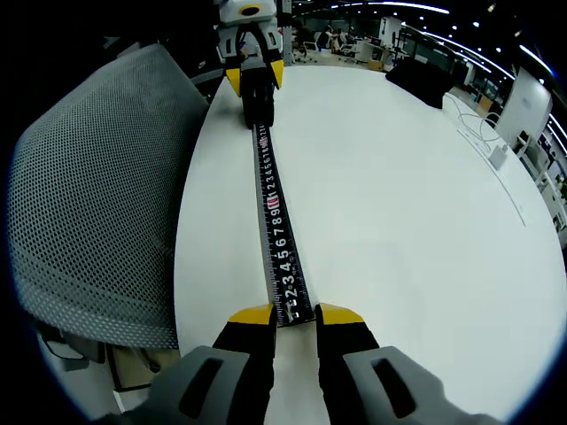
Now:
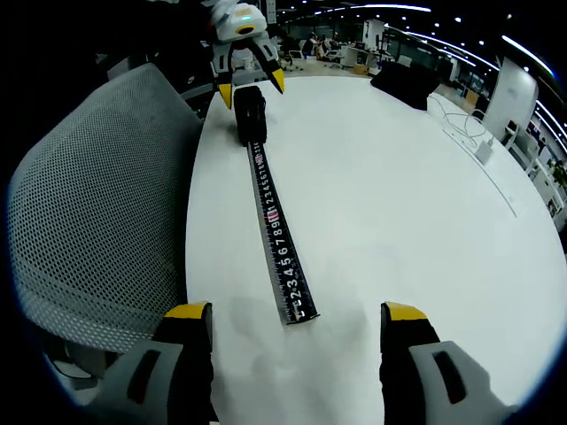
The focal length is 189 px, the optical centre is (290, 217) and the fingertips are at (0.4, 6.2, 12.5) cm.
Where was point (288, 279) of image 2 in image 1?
[284, 274]
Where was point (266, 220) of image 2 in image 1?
[265, 207]
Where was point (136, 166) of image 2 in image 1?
[139, 146]
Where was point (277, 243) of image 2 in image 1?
[275, 234]
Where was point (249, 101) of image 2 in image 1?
[256, 82]
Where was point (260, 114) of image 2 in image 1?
[267, 96]
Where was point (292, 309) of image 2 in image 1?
[286, 309]
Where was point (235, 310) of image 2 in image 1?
[224, 304]
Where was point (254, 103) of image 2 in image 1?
[262, 84]
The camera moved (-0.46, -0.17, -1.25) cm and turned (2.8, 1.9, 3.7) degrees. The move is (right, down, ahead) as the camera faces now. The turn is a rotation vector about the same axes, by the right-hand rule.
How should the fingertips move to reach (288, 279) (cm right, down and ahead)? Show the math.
In image 1: (284, 274)
Lens distortion: small
Corrected for the turn = (284, 274) rotated by (-2.8, -1.9, -3.7) degrees = (282, 285)
Disparity in x = 282 - 288 = -6 px, too small to triangulate
Depth by eye ≈ 14.5 cm
Right of the camera ≈ -0.2 cm
Down from the camera ≈ 4.9 cm
From the fingertips = (right, down, depth) - fingertips = (-0.2, 4.9, 14.5) - (0.4, 6.2, 12.5) = (-0.6, -1.3, 2.0) cm
Would closing now pinch that exact spot? no
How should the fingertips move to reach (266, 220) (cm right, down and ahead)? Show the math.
In image 1: (265, 207)
Lens distortion: small
Corrected for the turn = (265, 207) rotated by (-2.8, -1.9, -3.7) degrees = (258, 218)
Disparity in x = 258 - 266 = -8 px, too small to triangulate
Depth by eye ≈ 18.4 cm
Right of the camera = (x - centre x) × depth / focal length = (266 - 290) × 18.4 / 189 = -2.3 cm
Down from the camera = (y - centre y) × depth / focal length = (220 - 217) × 18.4 / 189 = 0.3 cm
From the fingertips = (right, down, depth) - fingertips = (-2.3, 0.3, 18.4) - (0.4, 6.2, 12.5) = (-2.7, -5.9, 5.9) cm
Would closing now pinch that exact spot? no
